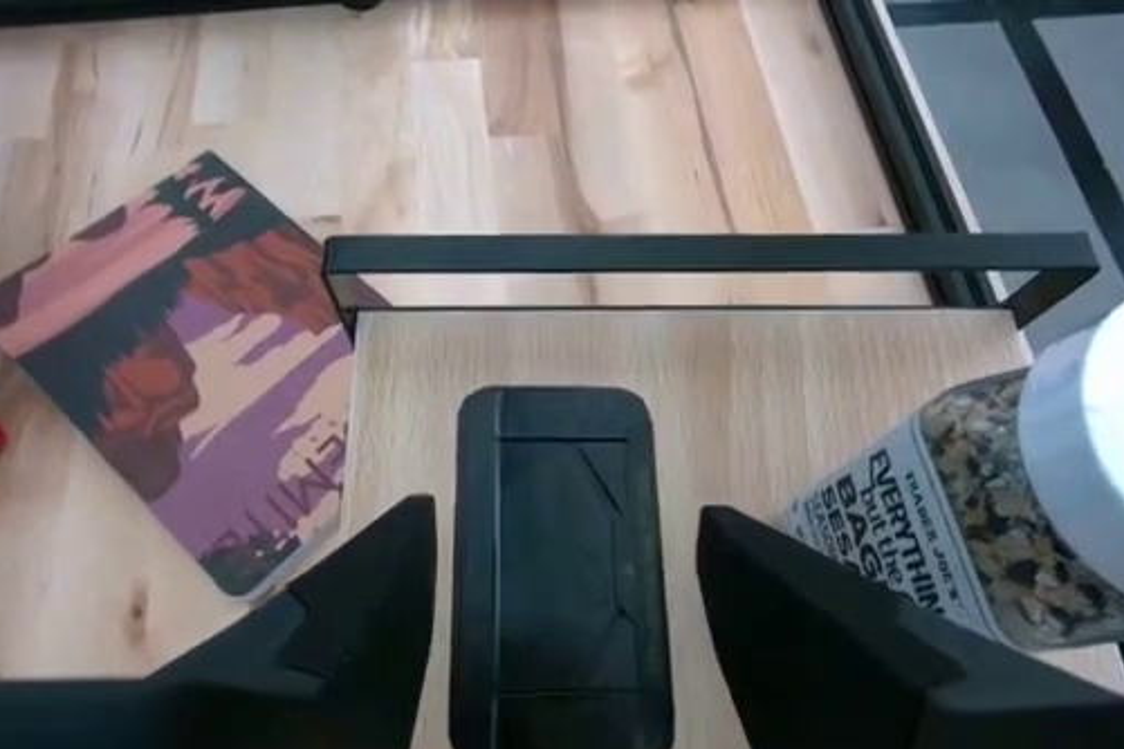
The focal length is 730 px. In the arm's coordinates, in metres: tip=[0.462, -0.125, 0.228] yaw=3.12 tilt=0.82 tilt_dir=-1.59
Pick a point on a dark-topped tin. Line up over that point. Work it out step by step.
Dark-topped tin: at (557, 570)
Where the gripper would land: (573, 531)
Error right in the picture ≈ -0.003 m
Error up in the picture ≈ -0.007 m
Picture right, in the arm's axes = (cos(yaw), sin(yaw)) = (cos(3.12), sin(3.12)) = (-1.000, 0.022)
Picture up, in the arm's axes = (-sin(yaw), cos(yaw)) = (-0.022, -1.000)
Move = error right × picture right + error up × picture up = -0.003 × (-1.000, 0.022) + (-0.007) × (-0.022, -1.000) = (0.003, 0.007) m
New position = tip + move = (0.462, -0.125) + (0.003, 0.007) = (0.465, -0.118) m
Distance to move = √(0.003² + 0.007²) = 0.008 m
Already lined up (within 0.02 m)? 0.008 < 0.02, so yes
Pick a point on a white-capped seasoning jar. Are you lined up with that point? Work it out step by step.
White-capped seasoning jar: at (1039, 494)
Where the gripper would land: (573, 531)
Error right in the picture ≈ 0.060 m
Error up in the picture ≈ -0.001 m
Picture right, in the arm's axes = (cos(yaw), sin(yaw)) = (cos(3.12), sin(3.12)) = (-1.000, 0.022)
Picture up, in the arm's axes = (-sin(yaw), cos(yaw)) = (-0.022, -1.000)
Move = error right × picture right + error up × picture up = 0.060 × (-1.000, 0.022) + (-0.001) × (-0.022, -1.000) = (-0.060, 0.002) m
New position = tip + move = (0.462, -0.125) + (-0.060, 0.002) = (0.402, -0.123) m
Distance to move = √((-0.060)² + 0.002²) = 0.060 m
Lined up (within 0.02 m)? 0.060 ≥ 0.02, so no
